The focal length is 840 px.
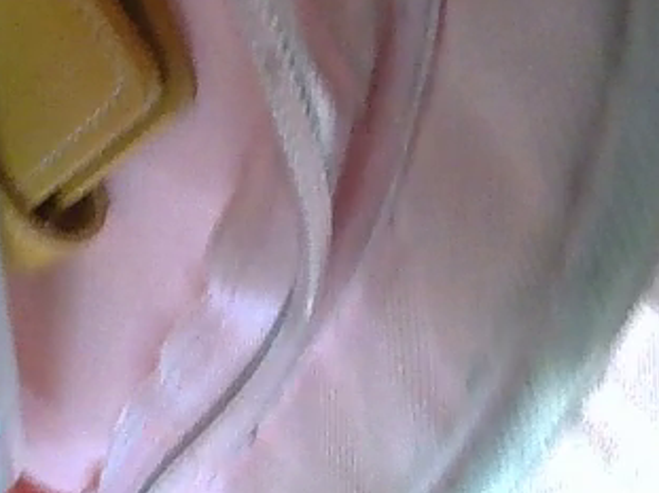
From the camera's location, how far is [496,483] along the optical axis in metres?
0.109

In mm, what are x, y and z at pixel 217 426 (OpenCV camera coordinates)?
(-17, 28, 133)

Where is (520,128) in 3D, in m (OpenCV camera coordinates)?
(0.021, -0.013, 0.088)

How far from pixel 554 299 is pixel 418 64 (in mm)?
30

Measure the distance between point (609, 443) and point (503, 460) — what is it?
0.013 m

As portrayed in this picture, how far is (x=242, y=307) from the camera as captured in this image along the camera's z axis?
0.120 metres

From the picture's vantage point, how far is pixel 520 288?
0.308ft

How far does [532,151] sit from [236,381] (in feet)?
0.195

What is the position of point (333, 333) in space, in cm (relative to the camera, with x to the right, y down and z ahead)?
(0.1, 1.2, 11.7)

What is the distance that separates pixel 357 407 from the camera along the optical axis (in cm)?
11.8

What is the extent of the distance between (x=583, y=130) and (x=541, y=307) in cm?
2.1

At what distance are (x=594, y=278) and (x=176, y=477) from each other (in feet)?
0.276

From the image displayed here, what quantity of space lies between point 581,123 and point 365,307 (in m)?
0.040

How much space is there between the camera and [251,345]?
121mm

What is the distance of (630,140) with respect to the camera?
0.082m

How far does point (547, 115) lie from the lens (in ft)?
0.282

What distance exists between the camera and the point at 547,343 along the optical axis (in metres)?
0.095

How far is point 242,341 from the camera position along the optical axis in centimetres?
12.2
